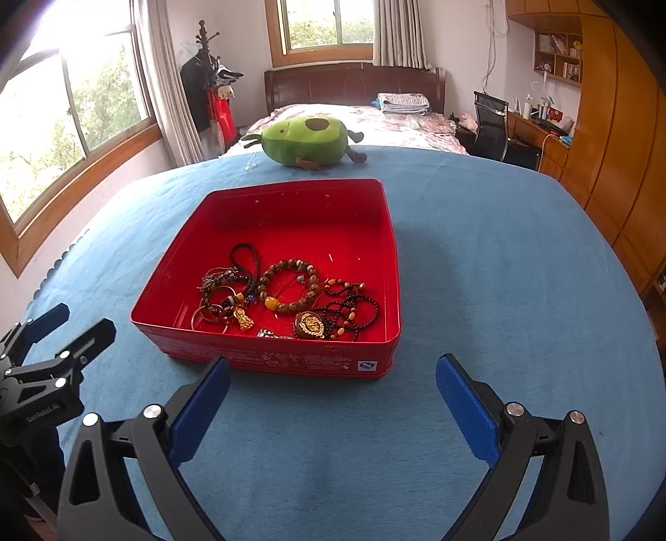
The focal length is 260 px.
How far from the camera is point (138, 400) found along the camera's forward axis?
19.2cm

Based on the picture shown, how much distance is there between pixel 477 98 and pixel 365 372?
2.26 meters

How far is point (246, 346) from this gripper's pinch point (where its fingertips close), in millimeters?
79

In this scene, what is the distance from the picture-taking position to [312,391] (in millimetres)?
203

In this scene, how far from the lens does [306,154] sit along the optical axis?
0.44 metres

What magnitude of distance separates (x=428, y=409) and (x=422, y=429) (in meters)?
0.02

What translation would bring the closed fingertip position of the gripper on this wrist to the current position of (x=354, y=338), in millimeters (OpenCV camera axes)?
(18, 13, 99)

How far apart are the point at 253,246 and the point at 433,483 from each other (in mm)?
328

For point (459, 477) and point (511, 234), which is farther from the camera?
point (511, 234)

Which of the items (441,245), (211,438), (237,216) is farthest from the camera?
(237,216)

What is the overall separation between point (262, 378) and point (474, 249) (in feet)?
0.96

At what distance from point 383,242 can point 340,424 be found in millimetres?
207

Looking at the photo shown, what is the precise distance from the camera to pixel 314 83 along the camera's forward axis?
191.2 centimetres

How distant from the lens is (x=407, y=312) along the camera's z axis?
24.6 cm

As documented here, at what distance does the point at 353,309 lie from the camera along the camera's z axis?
0.800 feet

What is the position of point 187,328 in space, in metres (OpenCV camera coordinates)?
(-0.161, 0.049, 0.249)

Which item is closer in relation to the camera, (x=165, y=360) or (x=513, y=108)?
(x=165, y=360)

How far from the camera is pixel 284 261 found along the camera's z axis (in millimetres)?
293

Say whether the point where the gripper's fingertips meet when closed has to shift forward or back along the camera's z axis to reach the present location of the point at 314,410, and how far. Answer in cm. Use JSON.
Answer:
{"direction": "forward", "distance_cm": 6.2}

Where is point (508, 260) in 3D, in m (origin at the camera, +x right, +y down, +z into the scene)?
(0.233, -0.031, 0.281)

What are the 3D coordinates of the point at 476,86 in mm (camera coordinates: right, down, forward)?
(1432, -1973, 1677)

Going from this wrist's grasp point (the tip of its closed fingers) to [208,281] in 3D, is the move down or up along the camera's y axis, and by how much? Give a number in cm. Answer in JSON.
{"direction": "up", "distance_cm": 3.9}

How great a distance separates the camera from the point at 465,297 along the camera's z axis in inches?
9.91

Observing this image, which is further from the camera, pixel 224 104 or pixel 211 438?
pixel 224 104

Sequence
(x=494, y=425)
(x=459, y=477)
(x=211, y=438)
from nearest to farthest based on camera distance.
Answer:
1. (x=494, y=425)
2. (x=459, y=477)
3. (x=211, y=438)

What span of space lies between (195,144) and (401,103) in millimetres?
1706

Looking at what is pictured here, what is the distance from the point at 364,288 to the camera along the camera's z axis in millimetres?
270
